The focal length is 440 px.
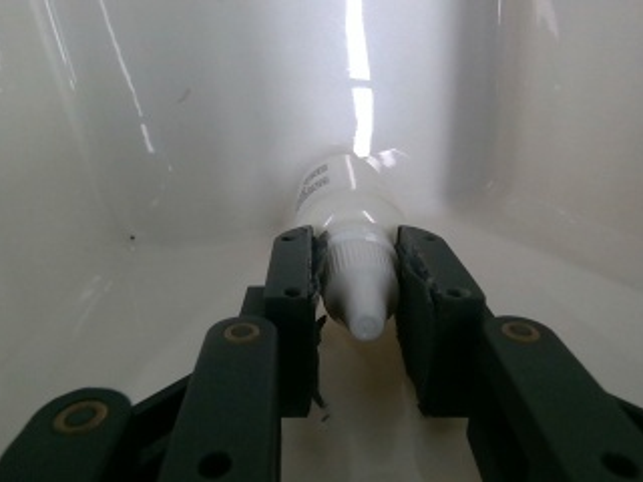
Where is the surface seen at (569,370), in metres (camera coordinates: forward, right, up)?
(0.063, 0.036, -0.019)

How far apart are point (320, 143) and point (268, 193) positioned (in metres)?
0.027

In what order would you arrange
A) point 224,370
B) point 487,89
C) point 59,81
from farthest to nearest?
point 487,89, point 59,81, point 224,370

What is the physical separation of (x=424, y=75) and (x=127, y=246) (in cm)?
12.6

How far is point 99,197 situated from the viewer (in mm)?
155

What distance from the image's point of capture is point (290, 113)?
15.6cm

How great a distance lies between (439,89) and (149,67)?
0.332ft

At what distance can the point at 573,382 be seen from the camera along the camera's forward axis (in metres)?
0.060

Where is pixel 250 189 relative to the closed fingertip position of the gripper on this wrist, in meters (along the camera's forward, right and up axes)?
(0.051, -0.035, 0.026)

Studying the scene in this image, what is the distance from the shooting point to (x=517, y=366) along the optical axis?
64 millimetres

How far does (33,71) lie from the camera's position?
0.137 meters

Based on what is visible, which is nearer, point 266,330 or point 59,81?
point 266,330

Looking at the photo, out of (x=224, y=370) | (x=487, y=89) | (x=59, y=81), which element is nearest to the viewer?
(x=224, y=370)

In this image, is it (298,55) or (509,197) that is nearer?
(298,55)

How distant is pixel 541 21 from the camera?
14.8cm

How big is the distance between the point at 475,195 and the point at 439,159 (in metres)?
0.022

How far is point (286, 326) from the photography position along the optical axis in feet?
0.256

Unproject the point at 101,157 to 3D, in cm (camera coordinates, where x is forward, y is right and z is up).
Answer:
(15.2, -7.7, 2.9)

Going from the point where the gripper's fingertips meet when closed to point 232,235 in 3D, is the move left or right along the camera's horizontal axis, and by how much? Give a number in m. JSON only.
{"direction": "left", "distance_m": 0.043}

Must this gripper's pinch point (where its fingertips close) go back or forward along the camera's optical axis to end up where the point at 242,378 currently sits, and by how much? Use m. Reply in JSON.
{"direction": "back", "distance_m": 0.052}

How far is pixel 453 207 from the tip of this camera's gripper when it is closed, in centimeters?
7.9

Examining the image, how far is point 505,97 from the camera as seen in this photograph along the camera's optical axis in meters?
0.162

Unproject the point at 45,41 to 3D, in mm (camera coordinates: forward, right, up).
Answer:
(137, -88, 63)

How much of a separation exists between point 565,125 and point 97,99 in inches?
6.23

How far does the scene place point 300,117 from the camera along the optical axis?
157 millimetres

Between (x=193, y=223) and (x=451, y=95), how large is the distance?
0.107 m

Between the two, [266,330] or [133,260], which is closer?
[266,330]
